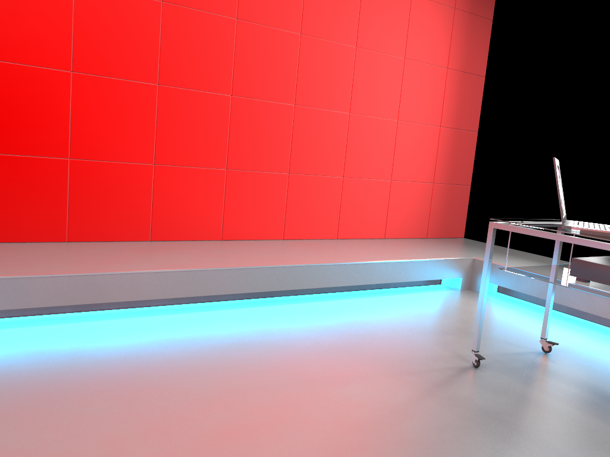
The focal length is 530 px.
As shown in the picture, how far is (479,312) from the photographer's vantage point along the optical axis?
7.89ft

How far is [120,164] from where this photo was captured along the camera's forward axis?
10.7 ft

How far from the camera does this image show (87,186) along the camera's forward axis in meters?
3.19

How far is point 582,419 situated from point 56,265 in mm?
2411

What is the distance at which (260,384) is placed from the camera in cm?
205

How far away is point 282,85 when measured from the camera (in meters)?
3.77

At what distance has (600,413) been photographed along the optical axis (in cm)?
207

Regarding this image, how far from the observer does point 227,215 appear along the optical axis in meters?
3.70

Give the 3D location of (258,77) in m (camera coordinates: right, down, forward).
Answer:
(-0.32, -1.05, 3.66)

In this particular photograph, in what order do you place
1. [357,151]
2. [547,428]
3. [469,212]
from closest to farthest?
[547,428], [357,151], [469,212]

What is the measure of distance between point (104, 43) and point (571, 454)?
308cm

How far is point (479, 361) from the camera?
2.41 m

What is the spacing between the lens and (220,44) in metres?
3.48

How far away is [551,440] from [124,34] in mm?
3017

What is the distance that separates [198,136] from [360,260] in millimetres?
1347

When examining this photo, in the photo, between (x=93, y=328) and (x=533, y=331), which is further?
(x=533, y=331)

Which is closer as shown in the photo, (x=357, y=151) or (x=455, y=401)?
(x=455, y=401)

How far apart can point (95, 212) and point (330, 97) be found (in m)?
1.88

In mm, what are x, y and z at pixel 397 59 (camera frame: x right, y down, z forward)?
(744, -1366, 4273)

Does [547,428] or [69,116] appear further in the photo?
[69,116]

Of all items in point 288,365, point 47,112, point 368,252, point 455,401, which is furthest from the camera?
point 368,252

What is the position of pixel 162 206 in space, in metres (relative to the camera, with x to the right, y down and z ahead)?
(-0.93, -0.15, 3.45)

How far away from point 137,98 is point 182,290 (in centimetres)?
129
